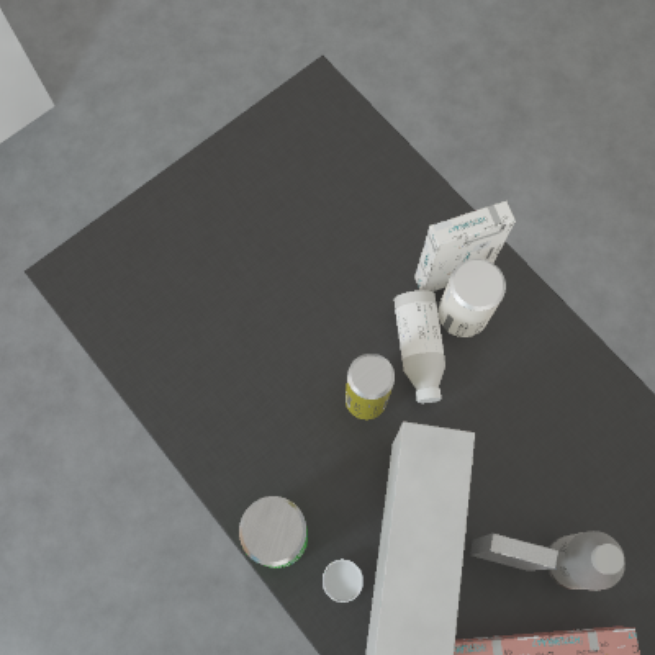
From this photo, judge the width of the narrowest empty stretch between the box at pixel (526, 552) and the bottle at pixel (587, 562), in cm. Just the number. 1.9
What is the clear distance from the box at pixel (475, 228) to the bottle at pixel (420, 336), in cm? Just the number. 1.0
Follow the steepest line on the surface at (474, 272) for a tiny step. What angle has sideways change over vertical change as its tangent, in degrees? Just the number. 90
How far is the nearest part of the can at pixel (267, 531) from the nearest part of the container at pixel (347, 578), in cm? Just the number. 3.3
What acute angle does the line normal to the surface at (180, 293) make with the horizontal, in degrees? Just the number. 90
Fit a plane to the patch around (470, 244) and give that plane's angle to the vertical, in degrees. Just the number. 0
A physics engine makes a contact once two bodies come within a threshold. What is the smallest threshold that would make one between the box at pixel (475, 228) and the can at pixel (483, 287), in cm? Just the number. 0.8
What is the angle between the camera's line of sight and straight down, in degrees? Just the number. 16
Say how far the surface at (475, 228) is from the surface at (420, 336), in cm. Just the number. 16.4
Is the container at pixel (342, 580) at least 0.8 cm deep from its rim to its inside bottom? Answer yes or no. Yes.
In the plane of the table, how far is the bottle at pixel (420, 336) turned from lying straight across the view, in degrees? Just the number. 84
